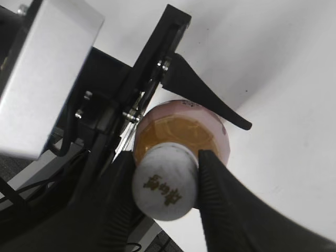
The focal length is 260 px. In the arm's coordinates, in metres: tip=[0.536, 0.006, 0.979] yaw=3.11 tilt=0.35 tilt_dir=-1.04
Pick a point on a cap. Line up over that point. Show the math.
Cap: at (163, 183)
Spot straight below the gripper: (166, 170)
Gap right in the picture ≈ 0.001 m
Gap up in the picture ≈ -0.002 m
Picture right, in the arm's axes = (cos(yaw), sin(yaw)) = (cos(3.11), sin(3.11)) = (-1.000, 0.032)
Picture up, in the arm's axes = (-sin(yaw), cos(yaw)) = (-0.032, -1.000)
Move = gap right * picture right + gap up * picture up = 0.001 * (-1.000, 0.032) + (-0.002) * (-0.032, -1.000) = (-0.001, 0.002) m
Target = tip + move = (0.536, 0.006) + (-0.001, 0.002) = (0.535, 0.008) m
Distance to move = sqrt((-0.001)^2 + 0.002^2) = 0.002 m
Lined up to begin with (within 0.02 m)? 0.002 < 0.02, so yes
